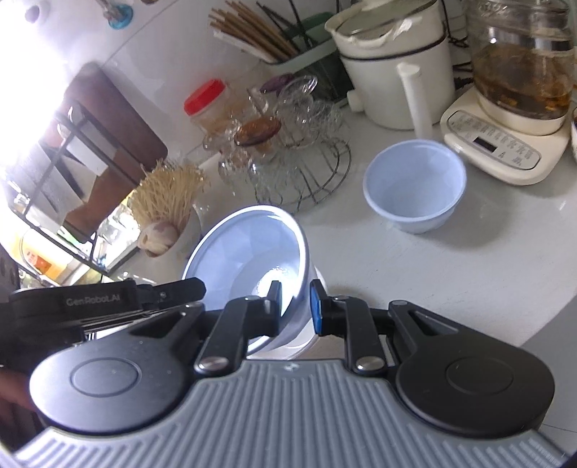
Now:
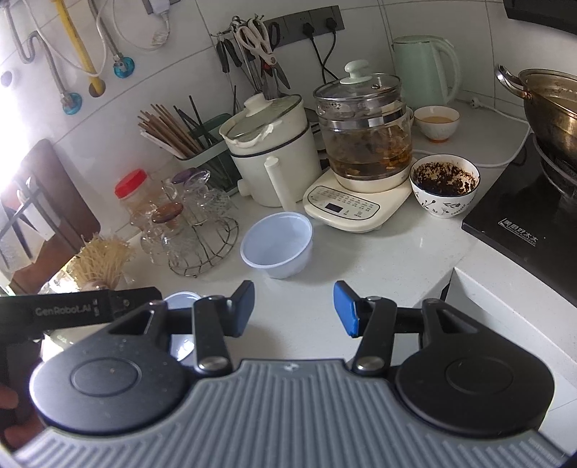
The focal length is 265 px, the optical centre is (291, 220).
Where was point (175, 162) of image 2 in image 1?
[262, 67]
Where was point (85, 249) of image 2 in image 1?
[146, 182]
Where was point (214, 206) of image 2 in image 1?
[321, 123]
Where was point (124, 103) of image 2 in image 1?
[189, 5]
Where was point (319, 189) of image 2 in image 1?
[461, 115]
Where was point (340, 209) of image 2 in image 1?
[493, 148]
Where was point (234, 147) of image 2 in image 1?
[350, 47]
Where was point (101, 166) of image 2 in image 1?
[164, 80]
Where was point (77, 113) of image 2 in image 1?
[128, 26]
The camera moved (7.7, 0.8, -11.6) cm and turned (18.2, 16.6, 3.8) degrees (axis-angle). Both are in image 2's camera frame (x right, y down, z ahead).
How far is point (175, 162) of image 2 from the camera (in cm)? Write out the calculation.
In image 1: (262, 67)
Lens distortion: too large to triangulate
Depth by eye ≈ 55.6 cm
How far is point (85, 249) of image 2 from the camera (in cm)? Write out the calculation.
In image 1: (146, 182)
Lens distortion: too large to triangulate
Depth by eye ≈ 44.1 cm
